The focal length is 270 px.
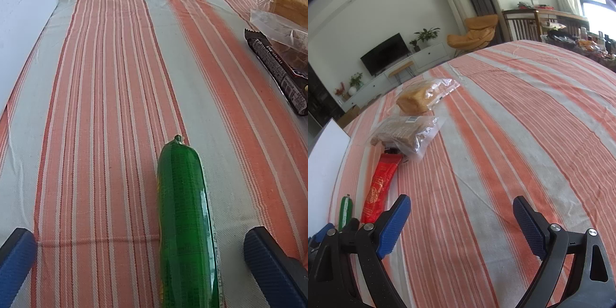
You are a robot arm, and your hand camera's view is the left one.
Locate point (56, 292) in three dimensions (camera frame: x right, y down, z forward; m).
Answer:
(-0.042, 0.060, 0.099)

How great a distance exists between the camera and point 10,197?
125 millimetres

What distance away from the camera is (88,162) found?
14.1cm

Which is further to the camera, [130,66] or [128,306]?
[130,66]

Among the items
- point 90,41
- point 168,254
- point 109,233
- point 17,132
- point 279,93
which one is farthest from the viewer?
point 90,41

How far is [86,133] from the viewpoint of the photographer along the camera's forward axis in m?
0.153

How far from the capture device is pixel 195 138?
153mm

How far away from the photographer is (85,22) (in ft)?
0.804

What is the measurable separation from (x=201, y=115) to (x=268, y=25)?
9.5cm

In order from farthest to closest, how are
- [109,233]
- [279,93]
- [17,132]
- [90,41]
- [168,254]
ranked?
[90,41] > [279,93] > [17,132] > [109,233] > [168,254]

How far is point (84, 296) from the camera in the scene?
0.099 m

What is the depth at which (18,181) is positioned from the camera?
0.131m

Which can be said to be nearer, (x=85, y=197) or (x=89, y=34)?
(x=85, y=197)

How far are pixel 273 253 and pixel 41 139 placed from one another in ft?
0.447

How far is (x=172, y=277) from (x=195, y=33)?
21.8cm

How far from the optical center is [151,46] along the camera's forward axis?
0.215 m

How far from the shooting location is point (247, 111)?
170 millimetres

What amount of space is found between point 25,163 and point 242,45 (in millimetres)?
211

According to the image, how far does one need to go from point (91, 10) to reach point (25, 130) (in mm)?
186

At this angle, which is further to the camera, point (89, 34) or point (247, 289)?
point (89, 34)

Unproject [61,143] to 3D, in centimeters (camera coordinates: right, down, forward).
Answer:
(-5.4, -0.6, 14.8)

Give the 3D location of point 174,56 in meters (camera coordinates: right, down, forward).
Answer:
(0.017, -0.079, 0.206)

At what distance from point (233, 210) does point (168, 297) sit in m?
0.057
